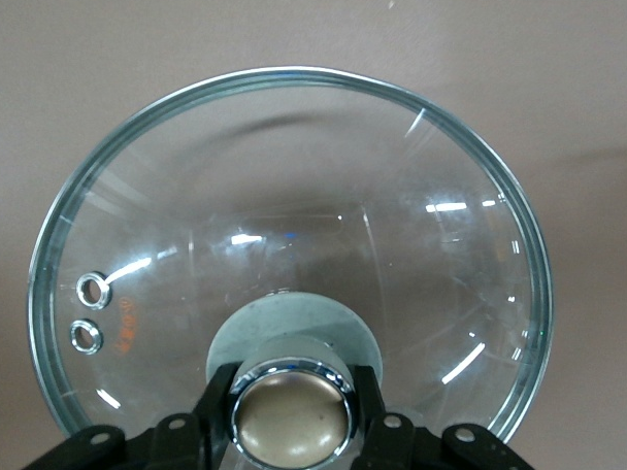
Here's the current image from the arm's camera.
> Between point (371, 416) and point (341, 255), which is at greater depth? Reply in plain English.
Point (341, 255) is deeper.
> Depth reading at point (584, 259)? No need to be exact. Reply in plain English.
Looks like 257 mm.
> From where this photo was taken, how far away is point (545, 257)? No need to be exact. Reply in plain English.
Depth: 188 mm.
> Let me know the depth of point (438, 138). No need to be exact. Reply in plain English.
Point (438, 138) sits about 229 mm away.
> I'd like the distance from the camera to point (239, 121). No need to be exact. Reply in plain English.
The depth is 232 mm.
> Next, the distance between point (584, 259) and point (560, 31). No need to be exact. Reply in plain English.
Around 142 mm, point to point.
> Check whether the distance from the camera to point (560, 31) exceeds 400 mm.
no
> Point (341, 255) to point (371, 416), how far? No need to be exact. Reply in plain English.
Straight line: 141 mm.
